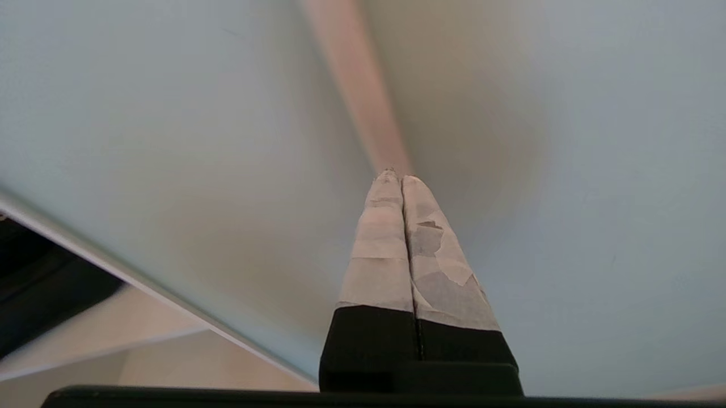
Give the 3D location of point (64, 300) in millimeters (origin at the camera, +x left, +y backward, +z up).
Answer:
(424, -505, -135)

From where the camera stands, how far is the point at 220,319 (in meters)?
0.335

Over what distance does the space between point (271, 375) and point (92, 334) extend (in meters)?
0.460

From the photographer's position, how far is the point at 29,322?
0.498 metres

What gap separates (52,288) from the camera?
0.492 metres

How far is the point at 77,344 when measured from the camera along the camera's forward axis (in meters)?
0.502

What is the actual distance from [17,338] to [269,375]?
50.8 centimetres

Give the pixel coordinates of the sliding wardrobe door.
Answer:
(169, 113)

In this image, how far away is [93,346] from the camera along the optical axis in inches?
19.33

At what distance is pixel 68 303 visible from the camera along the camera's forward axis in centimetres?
50.9

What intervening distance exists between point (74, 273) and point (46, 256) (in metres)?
0.045

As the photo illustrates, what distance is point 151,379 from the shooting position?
3.144 feet

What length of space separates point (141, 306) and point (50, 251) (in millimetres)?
142

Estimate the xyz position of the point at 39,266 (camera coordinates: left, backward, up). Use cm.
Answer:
(44.8, -49.3, -8.5)

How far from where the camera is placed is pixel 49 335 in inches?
20.69
